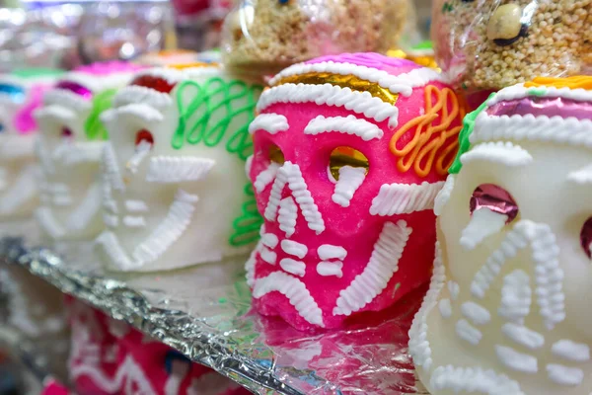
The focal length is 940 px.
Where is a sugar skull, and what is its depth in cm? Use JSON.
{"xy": [347, 184], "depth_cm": 34.7}
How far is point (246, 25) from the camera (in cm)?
41.4
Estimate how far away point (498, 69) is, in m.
0.342
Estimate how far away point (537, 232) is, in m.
0.288
